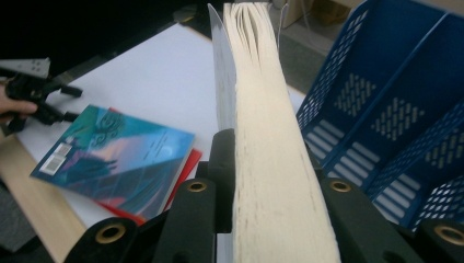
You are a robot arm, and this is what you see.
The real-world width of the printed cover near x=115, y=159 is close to 6.7 inches.
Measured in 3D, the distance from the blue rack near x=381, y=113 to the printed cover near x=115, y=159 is 19.1 inches.
